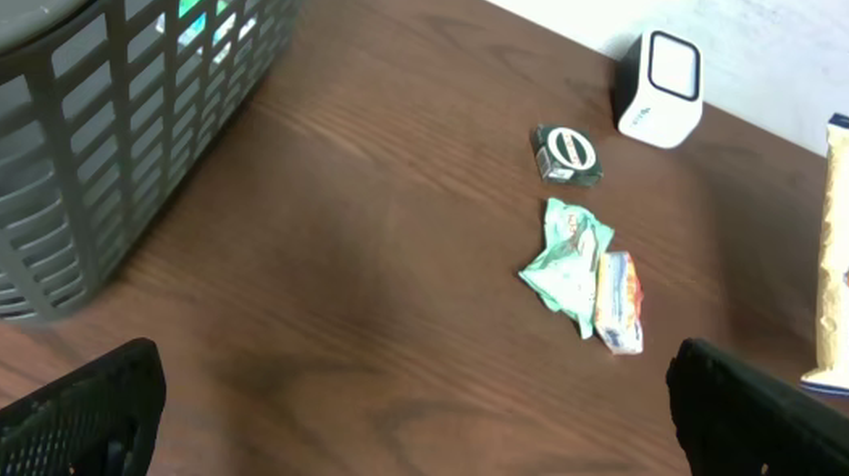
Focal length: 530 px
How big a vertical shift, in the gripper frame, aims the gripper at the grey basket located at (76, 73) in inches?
1.1 in up.
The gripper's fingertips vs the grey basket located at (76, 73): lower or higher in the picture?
Lower.
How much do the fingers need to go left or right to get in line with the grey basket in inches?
4.5 in to the left.
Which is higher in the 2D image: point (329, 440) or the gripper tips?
The gripper tips.
